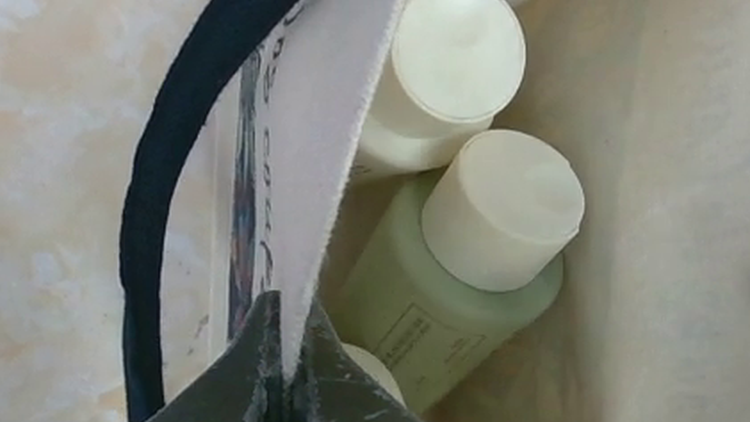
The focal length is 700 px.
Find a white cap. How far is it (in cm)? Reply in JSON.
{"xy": [505, 205], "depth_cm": 22.2}
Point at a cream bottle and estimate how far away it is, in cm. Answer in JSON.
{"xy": [458, 269], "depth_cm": 23.7}
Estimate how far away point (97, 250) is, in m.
0.343
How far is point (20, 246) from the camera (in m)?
0.335
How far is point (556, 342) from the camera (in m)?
0.252
